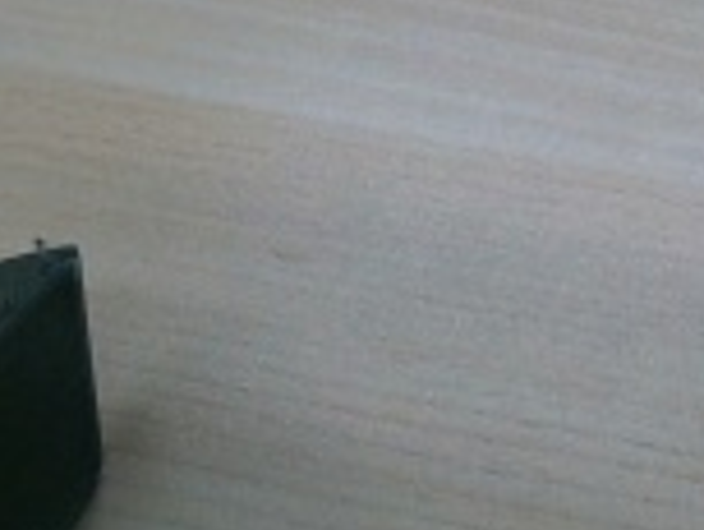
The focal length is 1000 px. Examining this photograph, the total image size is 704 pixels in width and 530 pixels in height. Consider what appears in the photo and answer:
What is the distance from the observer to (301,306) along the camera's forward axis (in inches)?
4.27

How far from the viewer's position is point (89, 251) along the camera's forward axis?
113mm

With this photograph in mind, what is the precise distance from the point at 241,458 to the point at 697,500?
0.148 feet

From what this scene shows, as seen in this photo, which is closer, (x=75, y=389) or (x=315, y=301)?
(x=75, y=389)

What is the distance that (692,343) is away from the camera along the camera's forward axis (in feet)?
0.340

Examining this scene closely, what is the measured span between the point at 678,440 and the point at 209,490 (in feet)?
0.154

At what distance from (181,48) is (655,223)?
0.061 m

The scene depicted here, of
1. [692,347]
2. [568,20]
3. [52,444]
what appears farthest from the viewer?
[568,20]

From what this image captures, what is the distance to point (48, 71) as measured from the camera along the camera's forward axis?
12.5 cm

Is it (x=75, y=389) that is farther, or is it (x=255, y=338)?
(x=255, y=338)

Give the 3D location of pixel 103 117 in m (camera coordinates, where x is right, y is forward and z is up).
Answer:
(-0.029, 0.121, 0.018)

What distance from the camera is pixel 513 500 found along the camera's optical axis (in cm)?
9.8

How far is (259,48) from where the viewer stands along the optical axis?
12.5cm

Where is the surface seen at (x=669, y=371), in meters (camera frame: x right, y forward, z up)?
(0.033, 0.102, -0.011)

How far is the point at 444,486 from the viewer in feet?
0.324

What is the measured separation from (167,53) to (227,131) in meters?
0.014

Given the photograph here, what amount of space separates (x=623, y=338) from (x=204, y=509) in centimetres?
4.6

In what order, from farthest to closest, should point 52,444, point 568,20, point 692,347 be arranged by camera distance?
1. point 568,20
2. point 692,347
3. point 52,444

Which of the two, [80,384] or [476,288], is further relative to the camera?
[476,288]

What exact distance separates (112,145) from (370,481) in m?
0.050

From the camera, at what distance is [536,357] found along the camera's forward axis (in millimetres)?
104

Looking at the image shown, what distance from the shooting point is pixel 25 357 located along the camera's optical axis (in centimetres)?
7.6

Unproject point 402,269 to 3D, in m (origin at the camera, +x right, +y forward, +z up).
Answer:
(0.006, 0.110, 0.000)
